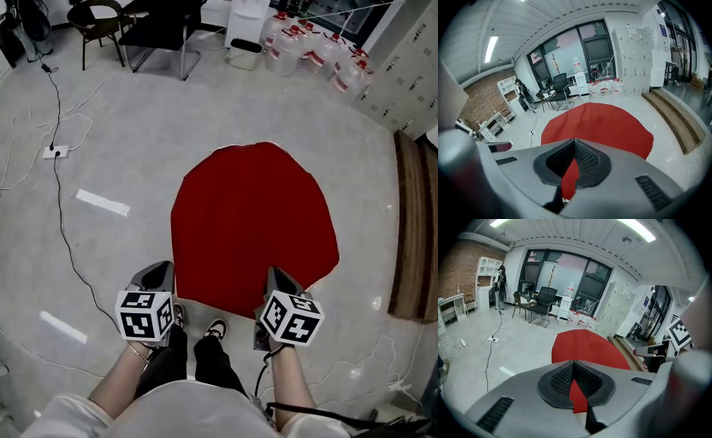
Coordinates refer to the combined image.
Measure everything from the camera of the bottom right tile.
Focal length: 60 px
Which is nearer to the camera, would you say: the point at (534, 286) or the point at (622, 296)? Answer: The point at (622, 296).
The point at (603, 283) is how far from the camera? Answer: ~1.96 m.
Looking at this photo, would you say the point at (546, 332) is nearer to the camera than the point at (565, 327)? (Y/N) Answer: Y.
What's farther from the viewpoint: the point at (522, 338) or the point at (537, 299)? Answer: The point at (537, 299).
Judging from the image, how far is the point at (522, 338) from the point at (622, 296)? Answer: ~2.68 m.
Give me the direct distance from the point at (534, 286) to the point at (565, 327). Answer: ~2.12 m.
